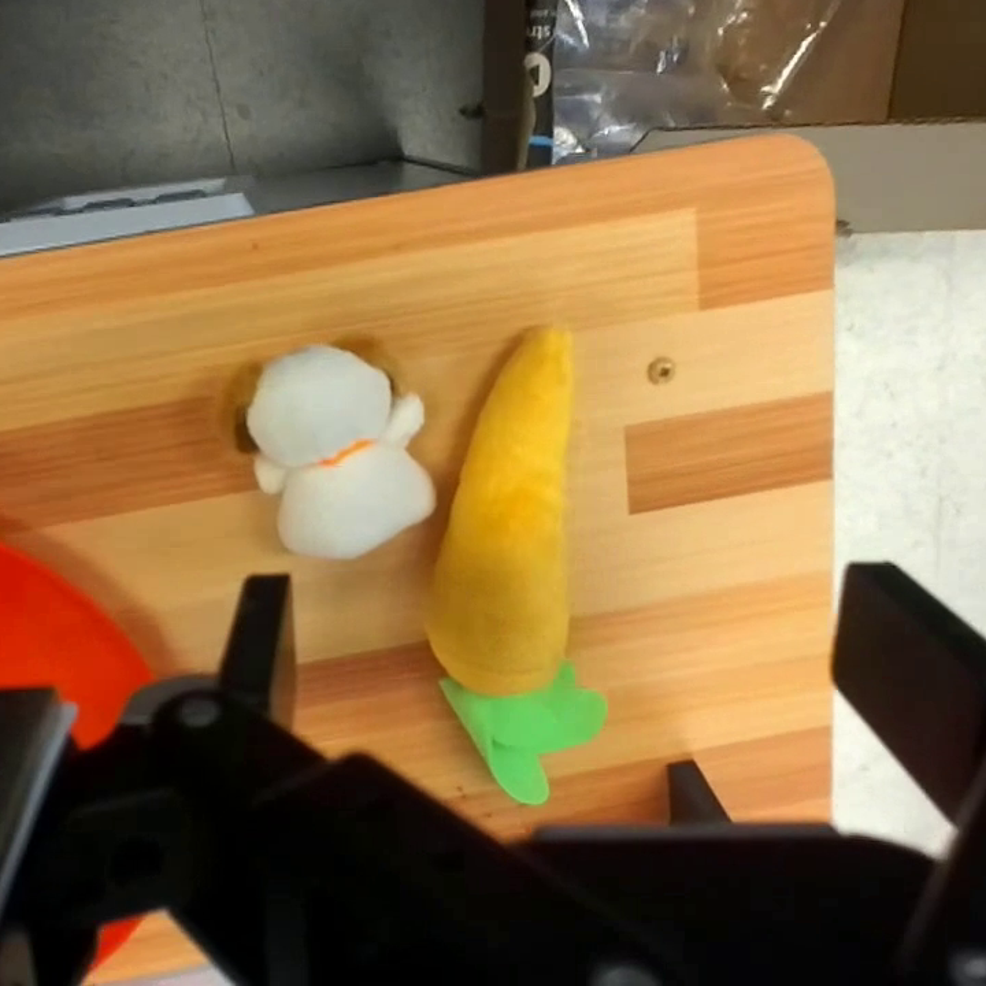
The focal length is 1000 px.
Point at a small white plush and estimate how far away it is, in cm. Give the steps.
Location: (329, 422)
Opposite edges: (320, 346), (361, 554)
Size in pixels = √((361 - 320)² + (554 - 346)²) = 212 px
Real size ≈ 5.8 cm
Distance = focal length × real size / size in pixels = 1000 × 5.8 / 212 = 27.4 cm
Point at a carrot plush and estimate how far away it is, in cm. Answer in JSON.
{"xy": [500, 586], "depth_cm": 29.0}
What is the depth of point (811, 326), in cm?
30.5
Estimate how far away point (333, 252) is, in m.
0.28
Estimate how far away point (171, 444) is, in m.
0.30
